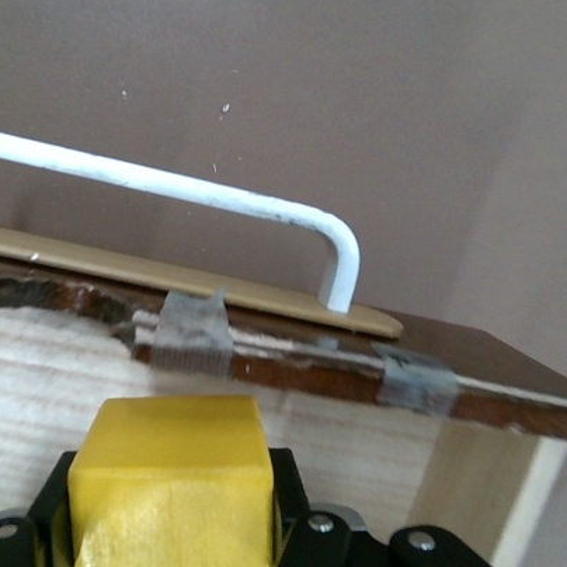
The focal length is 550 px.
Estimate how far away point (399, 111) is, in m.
0.30
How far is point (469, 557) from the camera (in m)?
0.10
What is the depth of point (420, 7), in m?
0.28
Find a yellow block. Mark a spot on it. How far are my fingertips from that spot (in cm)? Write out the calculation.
Where the fingertips would meet: pixel (176, 474), depth ≈ 16.4 cm
Yellow block: pixel (169, 500), depth ≈ 12.9 cm
Forward = object depth - fingertip depth = 12.9 - 16.4 = -3.5 cm
Right of the fingertips ≈ 0.0 cm
Down from the fingertips ≈ -0.7 cm
Distance = √(forward² + right² + down²) = √((-3.5)² + 0.0² + (-0.7)²) = 3.6 cm
